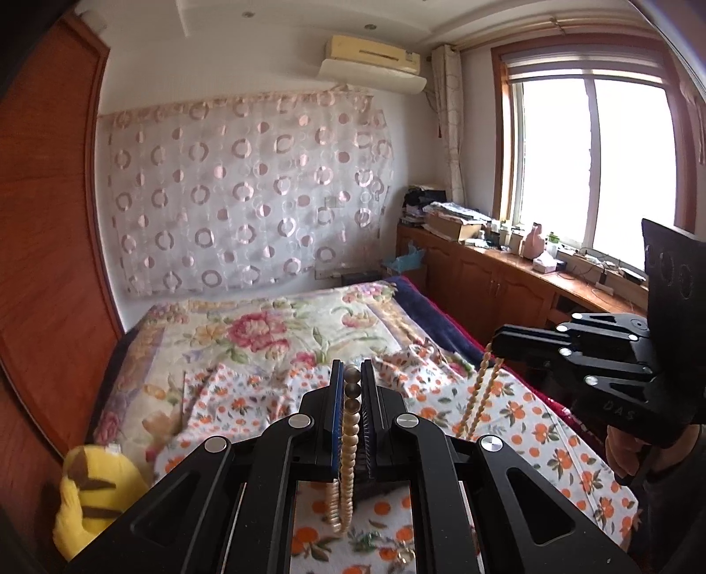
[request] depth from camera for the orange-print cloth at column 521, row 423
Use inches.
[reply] Approximately 14.8 in
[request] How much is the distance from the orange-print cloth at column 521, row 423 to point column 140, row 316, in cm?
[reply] Approximately 243.1 cm
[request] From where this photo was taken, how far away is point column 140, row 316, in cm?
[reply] Approximately 172.0 cm
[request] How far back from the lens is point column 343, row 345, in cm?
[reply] Approximately 106.1 cm
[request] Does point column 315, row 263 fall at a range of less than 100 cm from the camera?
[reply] No
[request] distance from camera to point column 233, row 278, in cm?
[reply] Approximately 196.8 cm
